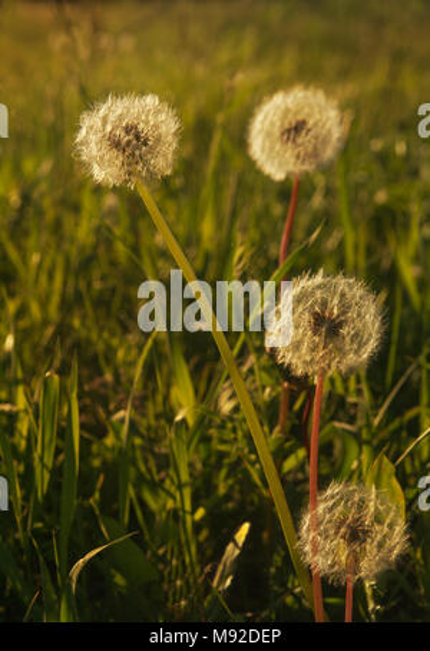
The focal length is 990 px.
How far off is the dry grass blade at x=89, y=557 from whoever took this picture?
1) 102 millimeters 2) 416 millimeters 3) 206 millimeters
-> 2
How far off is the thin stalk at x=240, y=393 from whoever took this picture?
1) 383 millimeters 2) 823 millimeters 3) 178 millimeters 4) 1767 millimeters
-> 1
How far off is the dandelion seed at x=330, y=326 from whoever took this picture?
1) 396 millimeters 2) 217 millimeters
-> 1
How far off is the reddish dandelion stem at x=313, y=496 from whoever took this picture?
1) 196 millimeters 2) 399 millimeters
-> 2
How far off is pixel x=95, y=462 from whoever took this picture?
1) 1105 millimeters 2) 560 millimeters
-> 2
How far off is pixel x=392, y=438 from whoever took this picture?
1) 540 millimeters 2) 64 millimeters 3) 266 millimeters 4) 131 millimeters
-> 1
